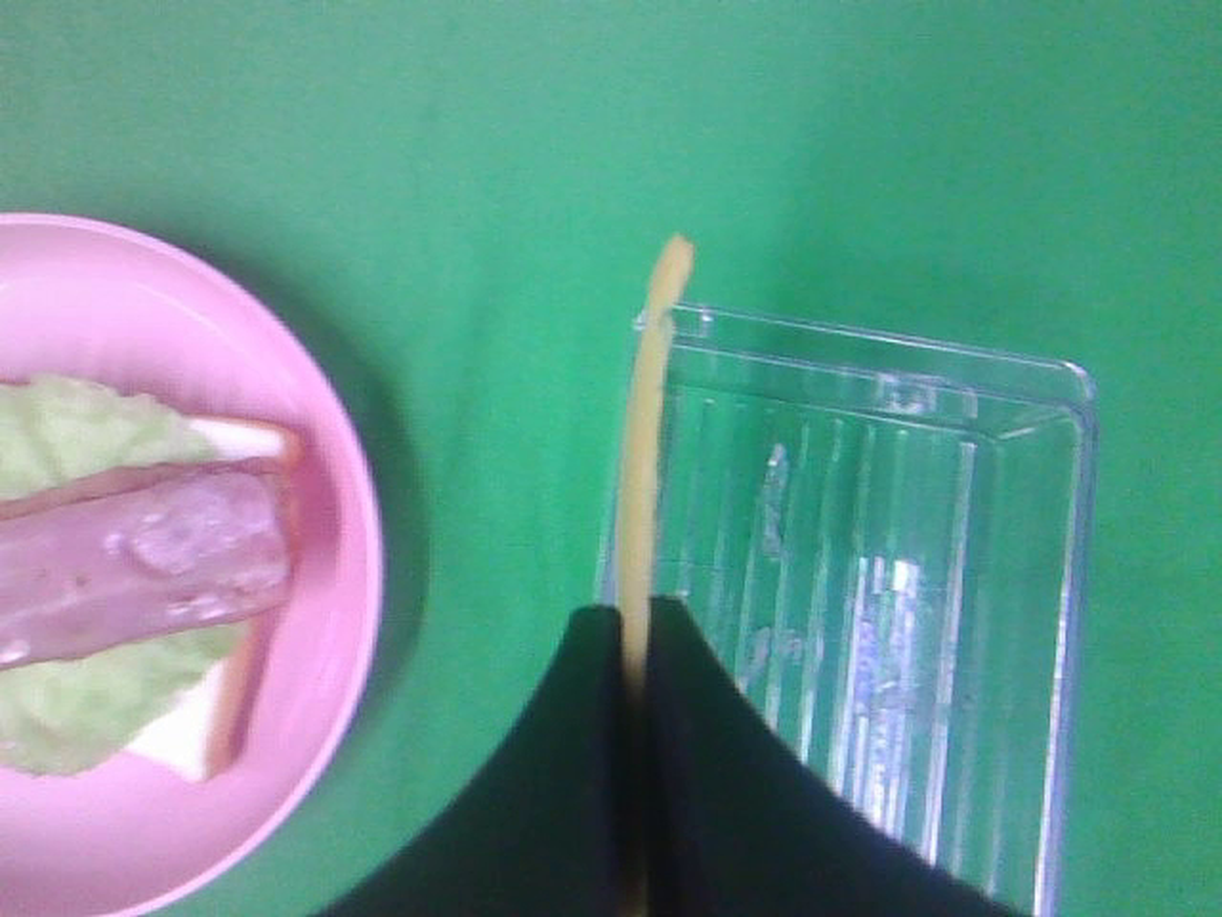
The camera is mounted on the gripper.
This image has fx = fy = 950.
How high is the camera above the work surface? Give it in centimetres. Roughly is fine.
32 cm
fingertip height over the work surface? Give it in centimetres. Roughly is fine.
20 cm
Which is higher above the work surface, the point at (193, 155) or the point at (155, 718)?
the point at (155, 718)
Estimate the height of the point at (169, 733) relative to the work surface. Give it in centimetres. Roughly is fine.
2 cm
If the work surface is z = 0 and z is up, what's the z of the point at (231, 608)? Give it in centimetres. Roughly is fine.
3 cm
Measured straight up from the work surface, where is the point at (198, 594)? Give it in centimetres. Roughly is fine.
3 cm
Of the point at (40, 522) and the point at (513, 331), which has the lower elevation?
the point at (513, 331)
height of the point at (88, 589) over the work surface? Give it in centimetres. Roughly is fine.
3 cm
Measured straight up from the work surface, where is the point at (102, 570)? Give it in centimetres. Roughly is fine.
3 cm
